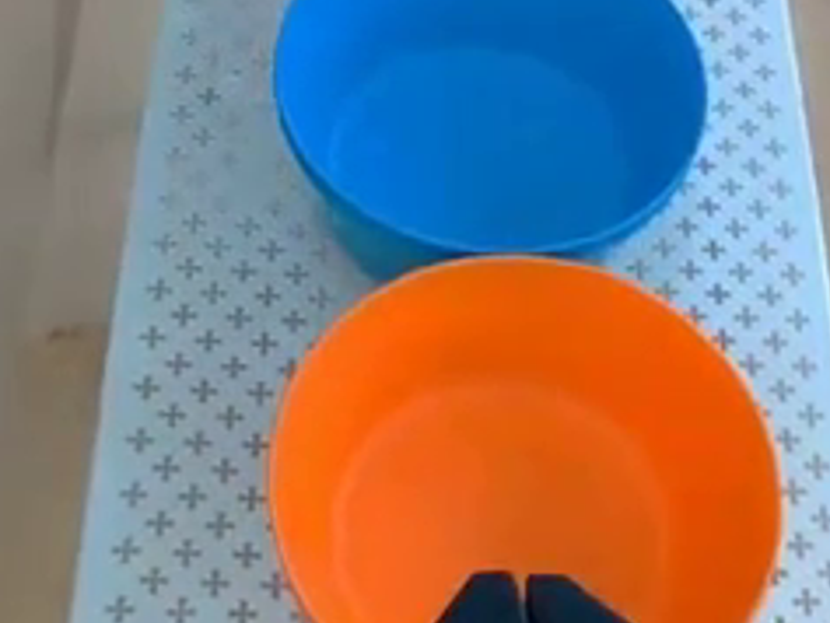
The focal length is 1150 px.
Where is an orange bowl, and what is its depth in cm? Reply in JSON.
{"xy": [520, 432], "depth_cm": 29.5}
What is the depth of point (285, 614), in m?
0.300
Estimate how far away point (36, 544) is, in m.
0.439
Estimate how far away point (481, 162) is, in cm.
34.6
